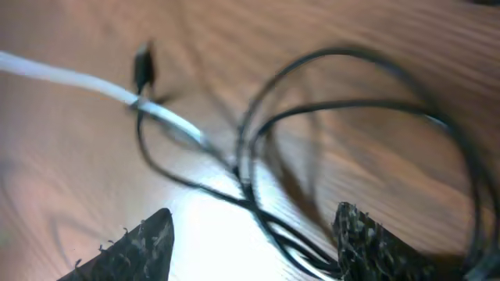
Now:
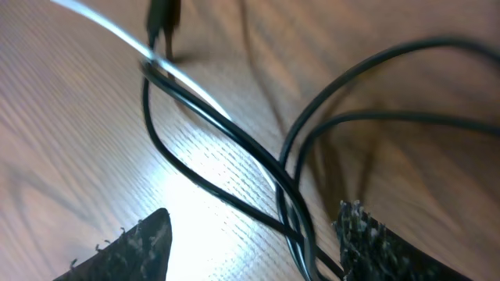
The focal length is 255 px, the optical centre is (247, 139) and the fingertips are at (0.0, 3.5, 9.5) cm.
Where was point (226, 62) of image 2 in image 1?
[193, 96]
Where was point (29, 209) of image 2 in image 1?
[64, 240]
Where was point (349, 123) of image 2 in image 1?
[285, 121]
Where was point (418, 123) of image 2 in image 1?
[335, 110]
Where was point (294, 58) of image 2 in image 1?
[239, 82]
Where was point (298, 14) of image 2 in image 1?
[235, 51]
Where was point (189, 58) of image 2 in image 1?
[168, 99]
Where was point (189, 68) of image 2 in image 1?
[169, 105]
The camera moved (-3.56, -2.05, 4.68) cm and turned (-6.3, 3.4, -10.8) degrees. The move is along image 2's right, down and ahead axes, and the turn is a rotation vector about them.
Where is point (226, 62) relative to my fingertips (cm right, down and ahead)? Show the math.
Same point in image 1: (193, 96)
Lens distortion: small
Without the rotation = (193, 96) rotated by (6.3, -3.4, 10.8) degrees = (187, 55)
Disparity in x = 187 - 226 = -39 px
Pixels from centre = 187 - 247 = -60 px
Depth = (focal length * move right - pixels from centre * move ahead) / disparity = (255 * (-3.56) - (-60) * 4.68) / (-39) = (-907.8 - (-280.8)) / (-39) = -627 / (-39) = 16.1 cm
Right of the camera = (x - centre x) * depth / focal length = (226 - 247) * 16.1 / 255 = -1.3 cm
Down from the camera = (y - centre y) * depth / focal length = (62 - 139) * 16.1 / 255 = -4.9 cm
Offset = (right, down, depth) - fingertips = (-1.3, -4.9, 16.1) - (0.0, 3.5, 9.5) = (-1.3, -8.4, 6.6) cm
Between the fingers? no
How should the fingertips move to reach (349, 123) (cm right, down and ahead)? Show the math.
Same point in image 1: (285, 121)
Lens distortion: small
Without the rotation = (285, 121) rotated by (6.3, -3.4, 10.8) degrees = (275, 99)
Disparity in x = 275 - 349 = -74 px
Pixels from centre = 275 - 247 = 28 px
Depth = (focal length * move right - pixels from centre * move ahead) / disparity = (255 * (-3.56) - 28 * 4.68) / (-74) = (-907.8 - 131.04) / (-74) = -1038.84 / (-74) = 14.0 cm
Right of the camera = (x - centre x) * depth / focal length = (349 - 247) * 14.0 / 255 = 5.6 cm
Down from the camera = (y - centre y) * depth / focal length = (123 - 139) * 14.0 / 255 = -0.9 cm
Offset = (right, down, depth) - fingertips = (5.6, -0.9, 14.0) - (0.0, 3.5, 9.5) = (5.6, -4.4, 4.5) cm
Between the fingers? no
